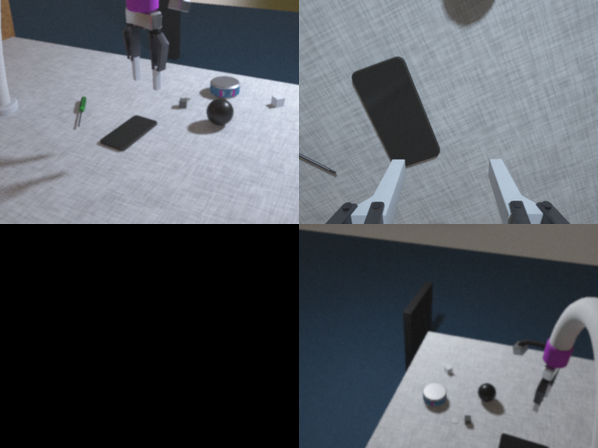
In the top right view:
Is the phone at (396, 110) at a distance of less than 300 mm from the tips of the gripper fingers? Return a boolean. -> true
